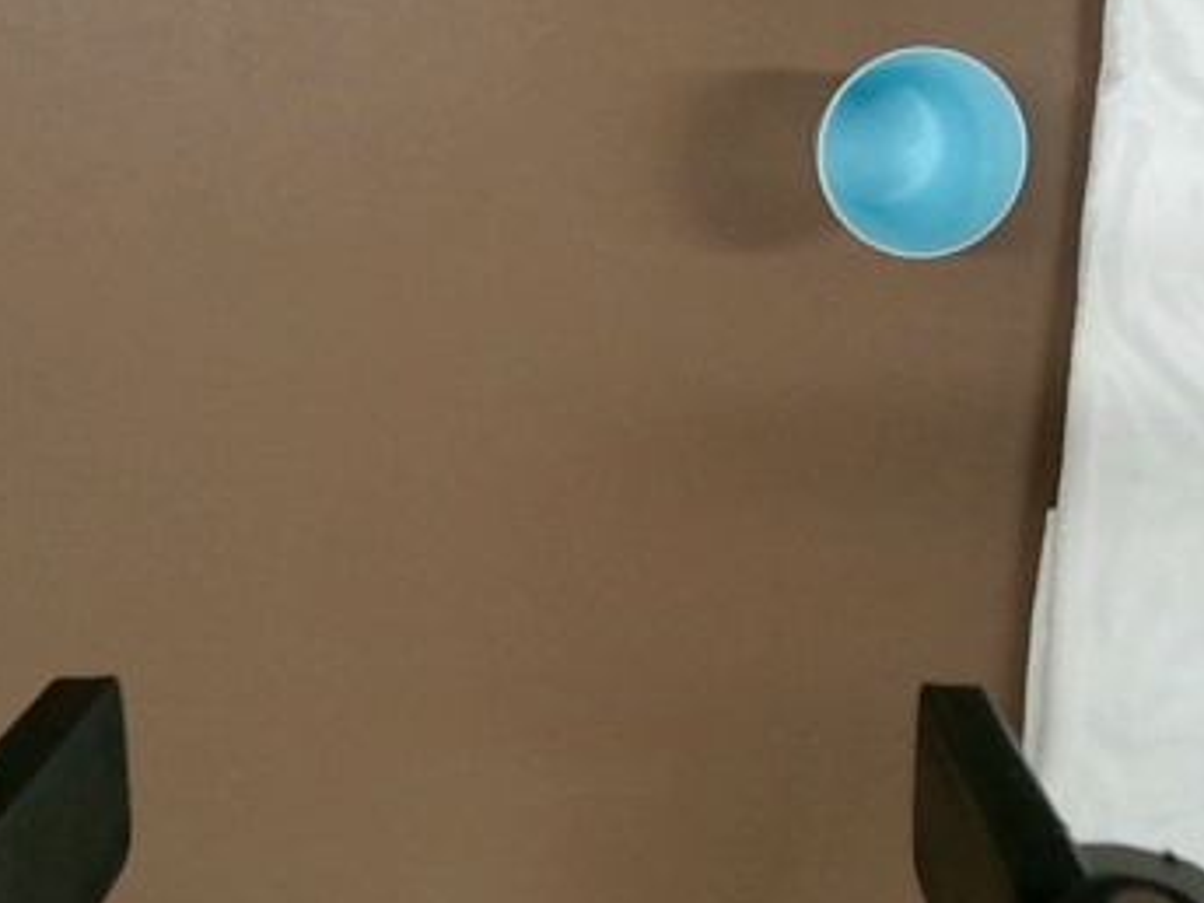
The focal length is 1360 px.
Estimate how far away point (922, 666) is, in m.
0.605
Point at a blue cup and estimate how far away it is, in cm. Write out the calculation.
Location: (925, 141)
Endpoints: (922, 47), (922, 257)
Size in the image = 257 - 47 = 210 px
Actual size ≈ 8.1 cm
Distance from the camera = focal length · actual size / size in the image = 1360 · 8.1 / 210 = 52.5 cm
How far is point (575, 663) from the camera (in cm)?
60.6
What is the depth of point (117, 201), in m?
0.583
